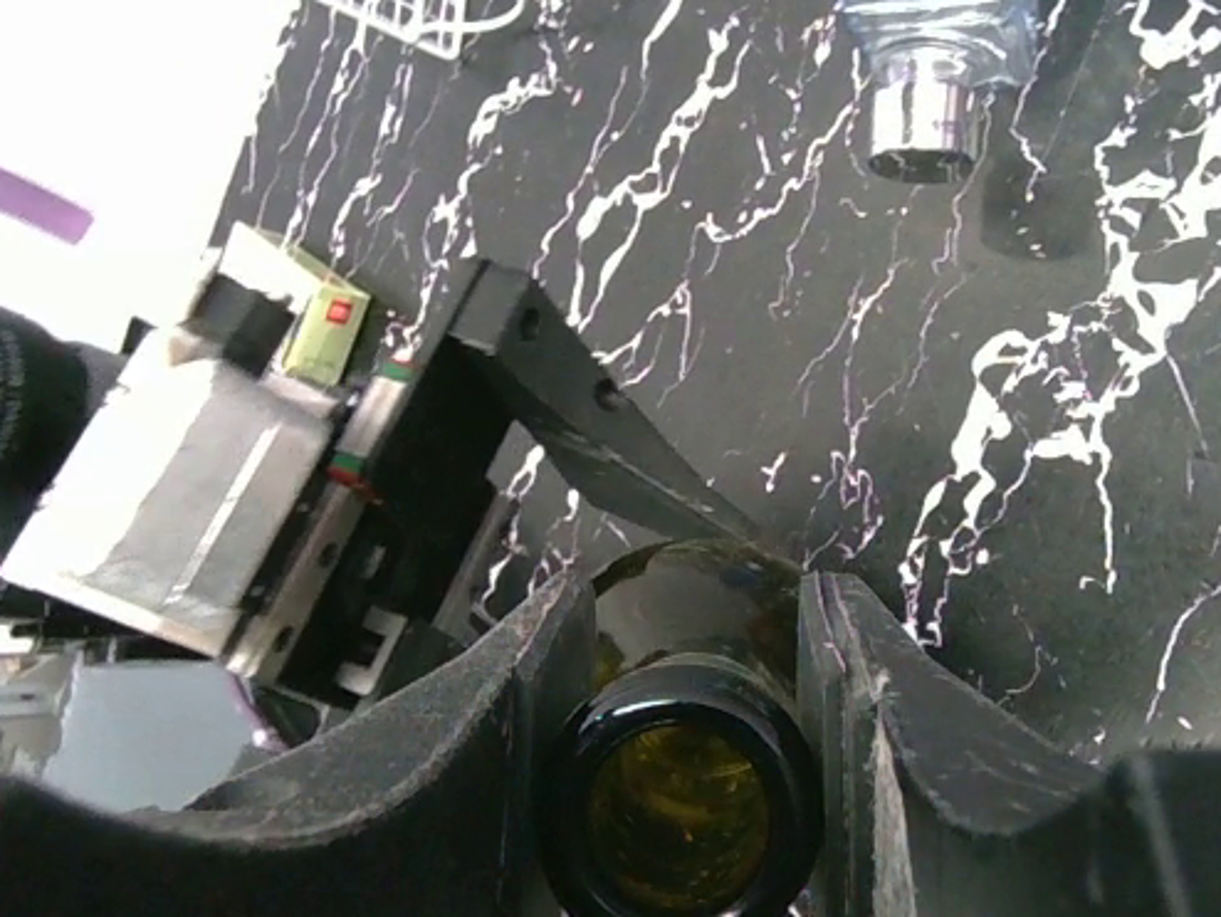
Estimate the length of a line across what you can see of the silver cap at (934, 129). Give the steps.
True span ≈ 3.2 cm
Edges: (871, 129), (977, 129)
Span in the image = 977 - 871 = 106 px
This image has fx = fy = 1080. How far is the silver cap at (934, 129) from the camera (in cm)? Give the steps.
Depth = focal length * true span / span in the image = 1080 * 3.2 / 106 = 32.6 cm
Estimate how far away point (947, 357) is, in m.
0.367
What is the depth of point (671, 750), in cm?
11.8
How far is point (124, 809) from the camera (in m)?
0.698
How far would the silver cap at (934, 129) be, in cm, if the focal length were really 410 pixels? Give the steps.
Depth = focal length * true span / span in the image = 410 * 3.2 / 106 = 12.4 cm
